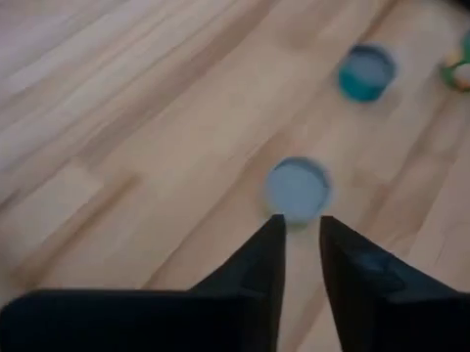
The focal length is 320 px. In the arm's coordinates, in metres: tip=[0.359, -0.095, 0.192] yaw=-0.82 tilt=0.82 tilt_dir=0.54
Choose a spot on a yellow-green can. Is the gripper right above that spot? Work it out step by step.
Yellow-green can: pixel (297, 189)
Where the gripper would land: (242, 294)
Gap right in the image ≈ 0.044 m
Gap up in the image ≈ 0.093 m
Image right, in the arm's axes = (cos(yaw), sin(yaw)) = (cos(-0.82), sin(-0.82)) = (0.682, -0.731)
Image up, in the arm's axes = (-sin(yaw), cos(yaw)) = (0.731, 0.682)
Move = gap right × image right + gap up × image up = 0.044 × (0.682, -0.731) + 0.093 × (0.731, 0.682) = (0.098, 0.031) m
Goal = tip + move = (0.359, -0.095) + (0.098, 0.031) = (0.457, -0.064) m
Length of the move = √(0.098² + 0.031²) = 0.103 m
Lined up (within 0.02 m)? 0.103 ≥ 0.02, so no
